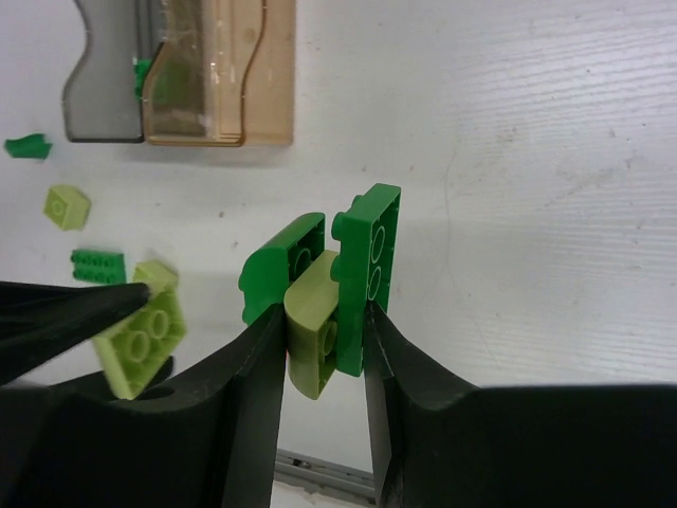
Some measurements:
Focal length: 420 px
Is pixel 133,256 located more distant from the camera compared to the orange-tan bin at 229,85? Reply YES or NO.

YES

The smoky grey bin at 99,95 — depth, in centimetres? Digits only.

32.0

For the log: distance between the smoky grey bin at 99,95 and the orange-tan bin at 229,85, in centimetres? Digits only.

10.3

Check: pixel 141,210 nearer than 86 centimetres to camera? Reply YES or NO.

YES

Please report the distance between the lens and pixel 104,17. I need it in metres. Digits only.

0.313

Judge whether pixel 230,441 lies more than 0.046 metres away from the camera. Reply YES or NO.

YES

